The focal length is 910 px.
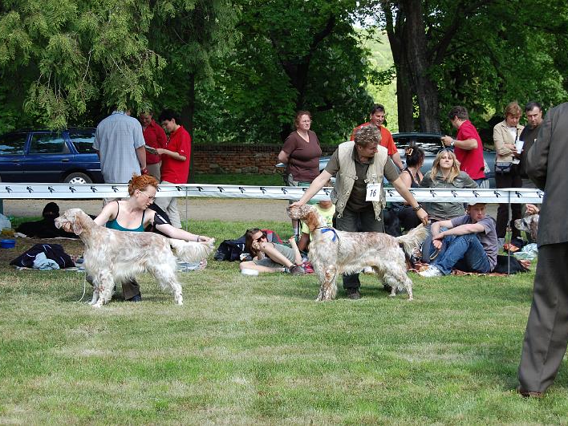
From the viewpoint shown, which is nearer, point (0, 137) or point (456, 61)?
point (0, 137)

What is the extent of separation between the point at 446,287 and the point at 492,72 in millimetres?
23217

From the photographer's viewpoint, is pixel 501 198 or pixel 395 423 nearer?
pixel 395 423

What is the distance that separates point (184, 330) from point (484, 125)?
27.0 meters

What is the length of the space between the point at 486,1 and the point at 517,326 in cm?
2130

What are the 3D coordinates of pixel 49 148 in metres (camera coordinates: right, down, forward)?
(-6.03, -1.67, 23.29)

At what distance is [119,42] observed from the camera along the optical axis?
438 inches

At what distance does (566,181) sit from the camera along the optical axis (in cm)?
555

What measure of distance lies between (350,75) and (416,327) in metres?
27.3

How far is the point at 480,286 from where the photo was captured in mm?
10541

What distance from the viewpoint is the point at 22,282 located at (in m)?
10.6

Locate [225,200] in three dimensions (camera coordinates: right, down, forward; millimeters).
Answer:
(-1500, -327, 23137)

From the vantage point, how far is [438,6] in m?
29.6

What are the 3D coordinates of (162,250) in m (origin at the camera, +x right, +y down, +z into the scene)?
(-1.20, 0.37, 8.98)

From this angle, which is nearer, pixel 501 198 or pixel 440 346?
pixel 440 346

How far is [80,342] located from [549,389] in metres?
3.64

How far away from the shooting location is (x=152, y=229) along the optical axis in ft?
33.4

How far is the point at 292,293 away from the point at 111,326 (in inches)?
105

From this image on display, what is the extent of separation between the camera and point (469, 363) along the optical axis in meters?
6.58

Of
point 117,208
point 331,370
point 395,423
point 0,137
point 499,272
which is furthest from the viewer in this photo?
point 0,137

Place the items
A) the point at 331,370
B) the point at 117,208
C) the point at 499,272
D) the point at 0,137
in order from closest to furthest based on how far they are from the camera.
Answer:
the point at 331,370 → the point at 117,208 → the point at 499,272 → the point at 0,137

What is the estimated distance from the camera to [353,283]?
974 centimetres

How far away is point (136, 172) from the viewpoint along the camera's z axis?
12348 millimetres
